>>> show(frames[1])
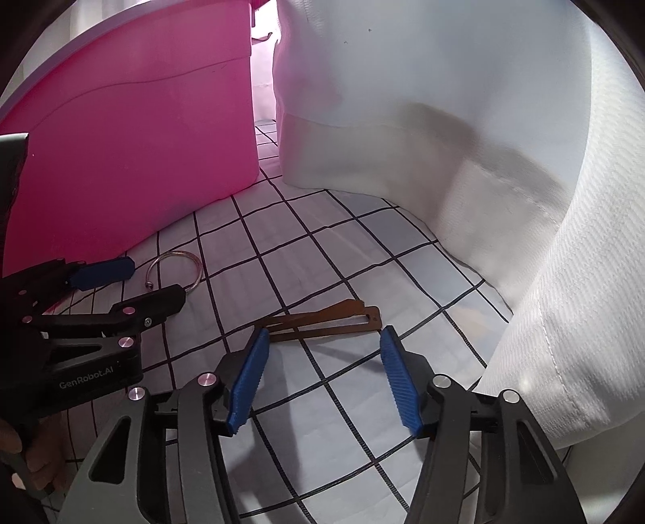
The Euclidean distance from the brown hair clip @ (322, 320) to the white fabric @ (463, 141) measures 14 cm.
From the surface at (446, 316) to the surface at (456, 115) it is 13 cm.
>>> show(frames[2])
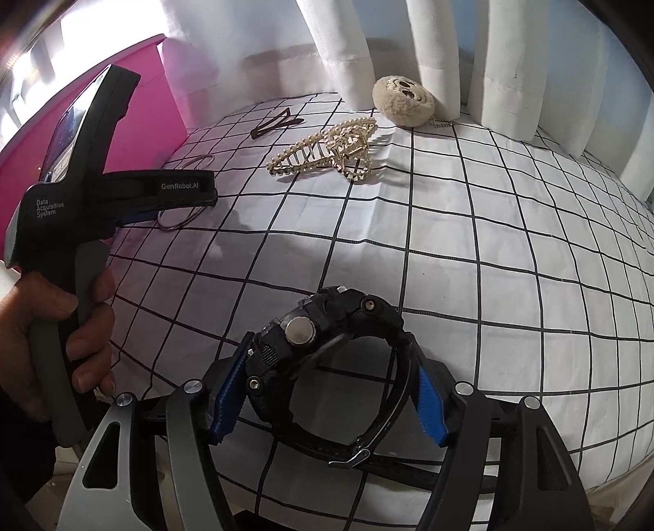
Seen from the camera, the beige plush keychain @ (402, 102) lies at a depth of 18 cm.
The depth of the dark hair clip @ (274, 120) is 27 cm.
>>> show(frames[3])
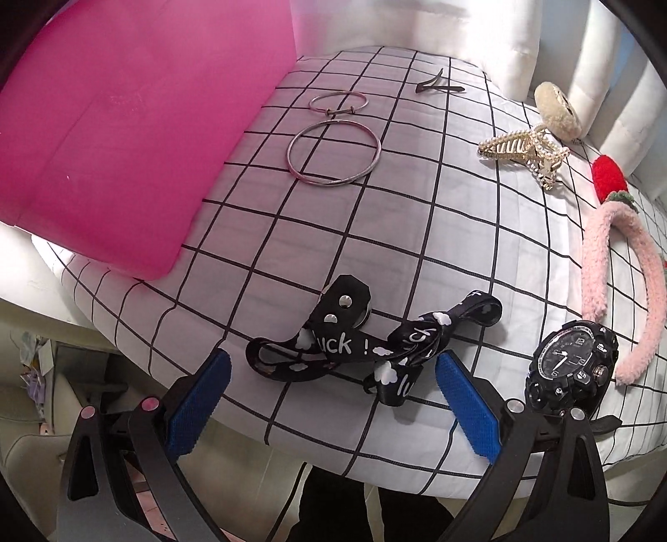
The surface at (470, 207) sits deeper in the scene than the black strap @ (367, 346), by 4 cm.
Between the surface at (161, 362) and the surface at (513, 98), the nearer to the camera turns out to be the surface at (161, 362).
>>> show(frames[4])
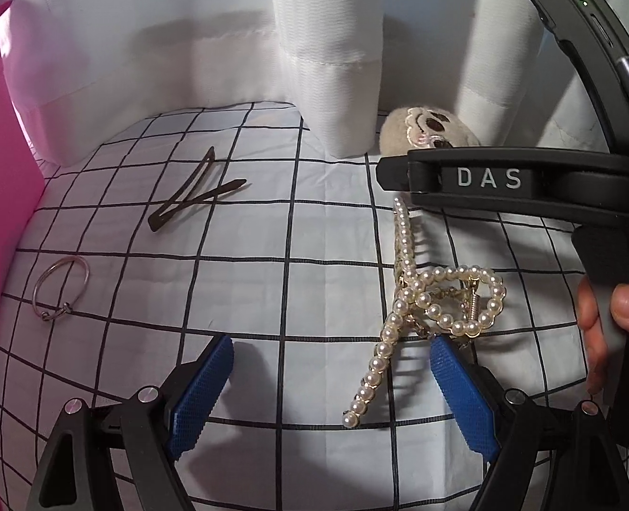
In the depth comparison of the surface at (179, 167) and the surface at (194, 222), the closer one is the surface at (194, 222).
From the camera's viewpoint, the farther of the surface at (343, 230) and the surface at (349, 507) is the surface at (343, 230).
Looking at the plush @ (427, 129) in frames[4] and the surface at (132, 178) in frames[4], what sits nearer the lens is the plush @ (427, 129) in frames[4].
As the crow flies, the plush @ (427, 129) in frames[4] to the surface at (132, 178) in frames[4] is 20 cm.
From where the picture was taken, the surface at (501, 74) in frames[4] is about 12 cm away.
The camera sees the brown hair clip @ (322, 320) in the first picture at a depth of 13 cm.
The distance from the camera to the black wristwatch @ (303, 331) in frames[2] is 9 cm.
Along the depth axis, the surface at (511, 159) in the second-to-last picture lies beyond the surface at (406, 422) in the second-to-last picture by 4 cm.
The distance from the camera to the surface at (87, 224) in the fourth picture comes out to 15 cm.
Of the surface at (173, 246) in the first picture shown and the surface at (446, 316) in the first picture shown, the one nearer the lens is the surface at (446, 316) in the first picture shown.
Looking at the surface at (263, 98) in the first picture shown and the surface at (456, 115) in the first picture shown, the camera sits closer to the surface at (456, 115) in the first picture shown.
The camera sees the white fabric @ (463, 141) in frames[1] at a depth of 12 cm.
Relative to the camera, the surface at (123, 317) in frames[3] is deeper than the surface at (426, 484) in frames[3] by 4 cm.
